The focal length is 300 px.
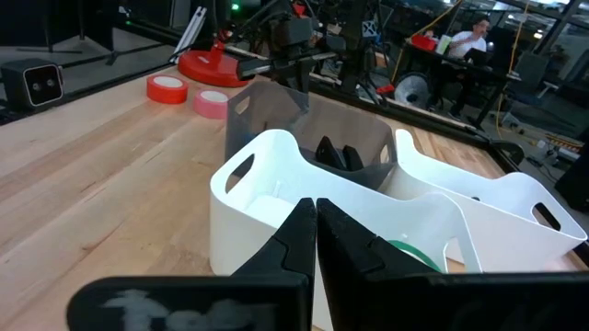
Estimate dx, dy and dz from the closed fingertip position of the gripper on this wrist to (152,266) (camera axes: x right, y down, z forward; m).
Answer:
(-0.120, 0.059, 0.121)

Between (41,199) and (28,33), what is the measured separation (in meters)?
2.935

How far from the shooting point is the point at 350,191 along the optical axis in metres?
0.308

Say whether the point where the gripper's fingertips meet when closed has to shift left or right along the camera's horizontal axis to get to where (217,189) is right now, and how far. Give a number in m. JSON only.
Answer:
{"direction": "left", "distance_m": 0.061}

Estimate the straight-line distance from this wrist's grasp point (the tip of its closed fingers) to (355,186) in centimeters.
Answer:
20.1

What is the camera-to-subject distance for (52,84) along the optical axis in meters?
0.355

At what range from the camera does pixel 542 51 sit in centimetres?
350.0

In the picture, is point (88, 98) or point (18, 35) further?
point (18, 35)

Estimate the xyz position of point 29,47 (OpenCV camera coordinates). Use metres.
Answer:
(-2.069, -0.935, 2.322)

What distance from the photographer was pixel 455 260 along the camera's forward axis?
323 millimetres

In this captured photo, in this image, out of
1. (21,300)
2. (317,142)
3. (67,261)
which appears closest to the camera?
(21,300)

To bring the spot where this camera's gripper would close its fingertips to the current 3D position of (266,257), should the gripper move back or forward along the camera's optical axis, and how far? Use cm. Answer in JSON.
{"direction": "back", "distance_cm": 4.5}

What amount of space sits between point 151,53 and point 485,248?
0.696m

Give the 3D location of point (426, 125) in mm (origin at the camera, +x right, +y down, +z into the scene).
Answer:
(321, -99, 717)

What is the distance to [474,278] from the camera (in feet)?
0.118

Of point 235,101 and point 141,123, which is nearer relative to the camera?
point 235,101

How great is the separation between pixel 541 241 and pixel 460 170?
13.9cm

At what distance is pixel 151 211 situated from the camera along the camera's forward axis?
27.5cm

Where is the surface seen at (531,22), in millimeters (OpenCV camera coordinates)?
(2680, -1620, 3326)

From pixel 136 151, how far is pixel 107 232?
0.414 feet

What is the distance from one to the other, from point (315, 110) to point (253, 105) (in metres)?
0.088

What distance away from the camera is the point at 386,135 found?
401 millimetres

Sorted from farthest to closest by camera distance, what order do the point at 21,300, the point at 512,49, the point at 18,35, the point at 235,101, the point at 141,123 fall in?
the point at 512,49, the point at 18,35, the point at 141,123, the point at 235,101, the point at 21,300

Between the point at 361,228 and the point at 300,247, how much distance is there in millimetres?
20

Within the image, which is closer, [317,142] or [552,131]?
[317,142]

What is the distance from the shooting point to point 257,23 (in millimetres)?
441

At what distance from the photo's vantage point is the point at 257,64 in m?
0.463
